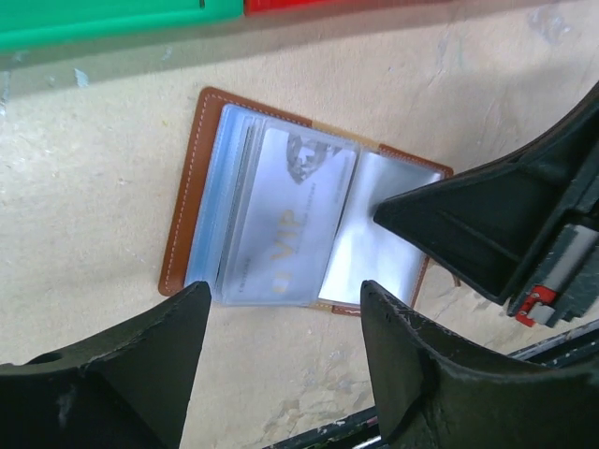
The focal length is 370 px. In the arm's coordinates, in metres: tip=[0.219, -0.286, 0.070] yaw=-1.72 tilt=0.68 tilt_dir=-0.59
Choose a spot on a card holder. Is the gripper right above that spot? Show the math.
Card holder: pixel (217, 103)
Where the gripper would land: (260, 259)
Error right in the picture ≈ -0.017 m
Error up in the picture ≈ 0.076 m
Picture right, in the arm's axes = (cos(yaw), sin(yaw)) = (cos(-1.72), sin(-1.72)) = (-0.149, -0.989)
Picture up, in the arm's axes = (-sin(yaw), cos(yaw)) = (0.989, -0.149)
Move = error right · picture right + error up · picture up = -0.017 · (-0.149, -0.989) + 0.076 · (0.989, -0.149) = (0.078, 0.005) m
Goal = tip + move = (0.219, -0.286) + (0.078, 0.005) = (0.297, -0.281) m
Length of the move = √(0.078² + 0.005²) = 0.078 m
Lined up (within 0.02 m)? 0.078 ≥ 0.02, so no
